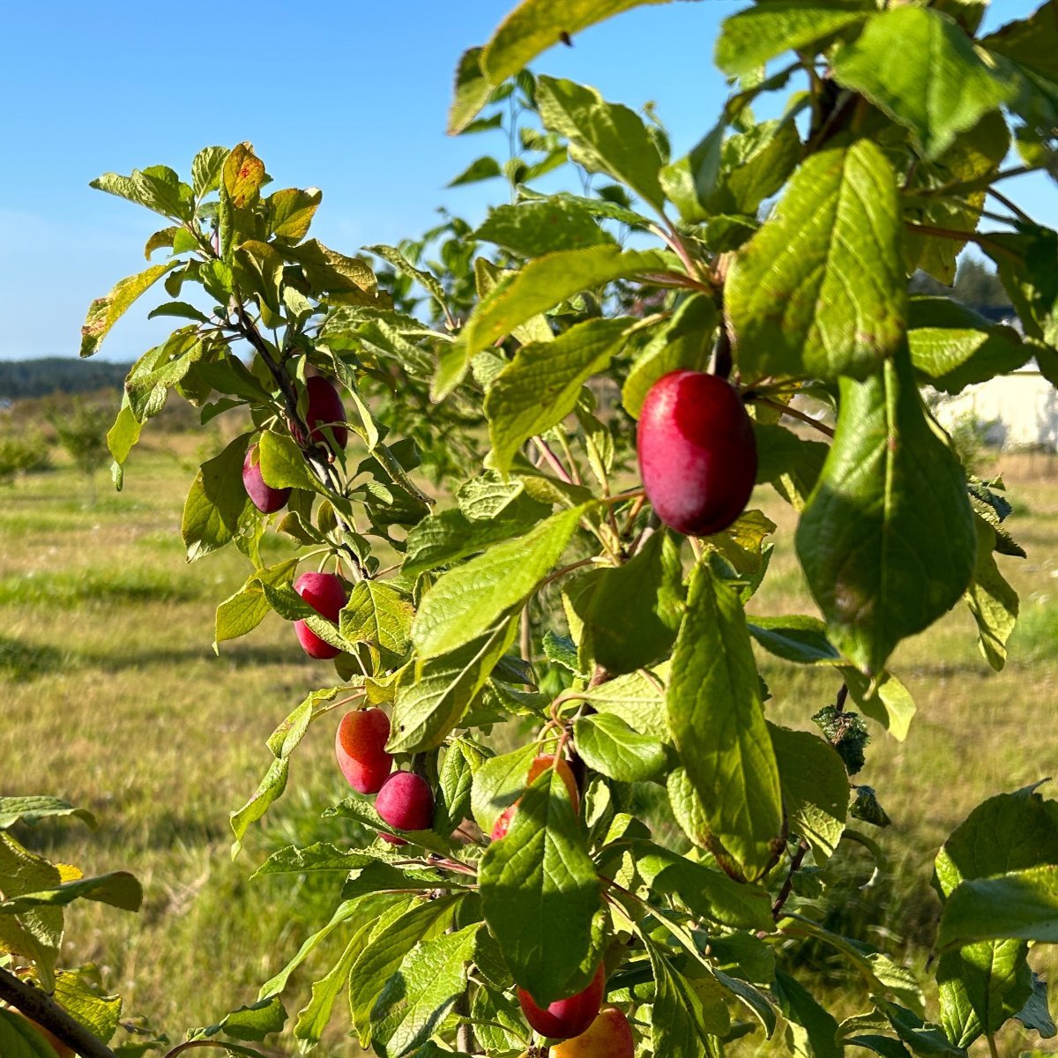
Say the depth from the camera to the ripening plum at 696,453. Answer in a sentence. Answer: It's roughly 37.5 centimetres from the lens.
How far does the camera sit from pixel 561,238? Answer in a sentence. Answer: The depth is 39.5 centimetres.
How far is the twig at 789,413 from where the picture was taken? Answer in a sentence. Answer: The depth is 44.6 centimetres.
